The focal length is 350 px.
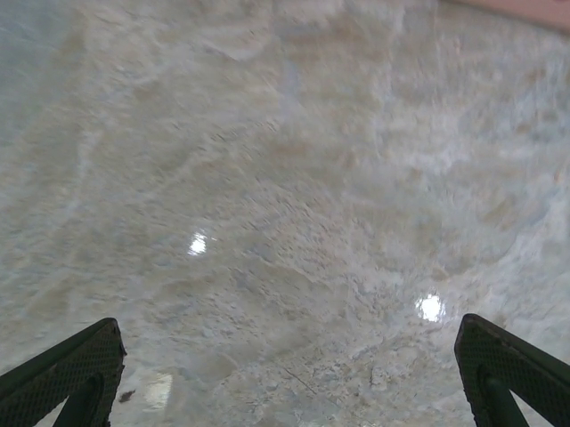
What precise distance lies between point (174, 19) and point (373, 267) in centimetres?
16.5

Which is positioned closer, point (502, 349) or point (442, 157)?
point (502, 349)

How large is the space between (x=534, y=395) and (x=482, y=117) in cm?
15.4

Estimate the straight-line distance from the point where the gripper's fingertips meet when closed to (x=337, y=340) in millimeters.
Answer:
66

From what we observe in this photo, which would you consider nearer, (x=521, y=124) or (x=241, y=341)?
(x=241, y=341)

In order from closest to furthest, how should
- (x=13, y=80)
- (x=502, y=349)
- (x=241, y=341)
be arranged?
1. (x=502, y=349)
2. (x=241, y=341)
3. (x=13, y=80)

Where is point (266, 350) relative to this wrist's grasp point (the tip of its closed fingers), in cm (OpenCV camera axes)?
(-0.9, 2.6, 5.6)

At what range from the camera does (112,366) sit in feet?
0.297

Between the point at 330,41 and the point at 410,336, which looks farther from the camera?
the point at 330,41

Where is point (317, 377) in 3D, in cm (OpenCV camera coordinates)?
(1.5, 7.0, 15.1)

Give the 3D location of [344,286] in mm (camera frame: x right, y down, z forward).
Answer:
(27, 32, 159)

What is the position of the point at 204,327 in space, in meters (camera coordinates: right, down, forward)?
(-0.035, 0.049, 0.153)

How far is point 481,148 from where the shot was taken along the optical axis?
0.177 m

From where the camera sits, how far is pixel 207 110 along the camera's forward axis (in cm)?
17.4

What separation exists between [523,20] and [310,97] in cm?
13.3

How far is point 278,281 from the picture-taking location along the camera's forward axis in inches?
6.23

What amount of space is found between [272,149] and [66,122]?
0.334 feet

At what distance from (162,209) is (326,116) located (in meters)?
0.092

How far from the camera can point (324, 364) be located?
0.152 m

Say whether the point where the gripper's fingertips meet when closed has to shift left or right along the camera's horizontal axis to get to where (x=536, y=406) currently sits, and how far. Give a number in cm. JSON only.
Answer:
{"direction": "right", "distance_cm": 4.6}

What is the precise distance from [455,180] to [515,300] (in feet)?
0.206

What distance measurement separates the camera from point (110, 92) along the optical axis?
0.174 m

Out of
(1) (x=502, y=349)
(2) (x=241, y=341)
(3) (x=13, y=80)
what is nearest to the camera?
(1) (x=502, y=349)

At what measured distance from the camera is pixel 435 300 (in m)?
0.160

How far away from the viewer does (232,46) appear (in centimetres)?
18.3

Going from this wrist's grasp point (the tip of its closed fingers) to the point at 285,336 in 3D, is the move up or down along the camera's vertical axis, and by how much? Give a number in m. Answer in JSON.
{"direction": "down", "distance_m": 0.020}

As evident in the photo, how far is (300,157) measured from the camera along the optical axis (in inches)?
6.75
